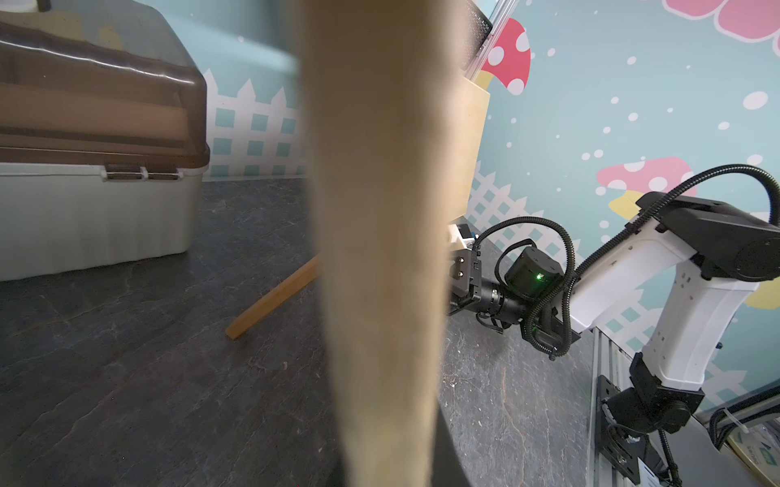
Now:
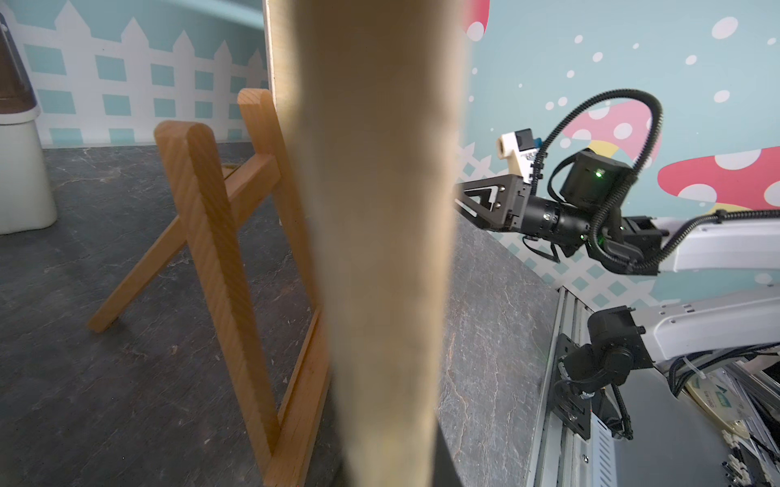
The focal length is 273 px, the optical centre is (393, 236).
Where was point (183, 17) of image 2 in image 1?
[283, 77]
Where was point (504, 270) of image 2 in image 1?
hidden
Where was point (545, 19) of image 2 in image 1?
[582, 82]
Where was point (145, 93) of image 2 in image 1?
[244, 136]
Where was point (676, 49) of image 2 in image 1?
[706, 117]
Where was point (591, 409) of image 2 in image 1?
[637, 454]
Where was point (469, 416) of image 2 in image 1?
[528, 449]
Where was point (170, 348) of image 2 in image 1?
[282, 364]
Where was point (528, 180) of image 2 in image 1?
moved
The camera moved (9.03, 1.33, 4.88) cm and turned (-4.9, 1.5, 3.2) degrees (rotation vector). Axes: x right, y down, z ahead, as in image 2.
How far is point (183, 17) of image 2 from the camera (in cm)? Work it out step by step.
Same point in image 1: (283, 77)
Lens distortion: small, but non-square pixels can throw off triangulation
Depth: about 39.9 cm
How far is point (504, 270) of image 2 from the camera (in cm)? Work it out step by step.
Same point in image 1: hidden, so can't triangulate
Depth: about 61.9 cm
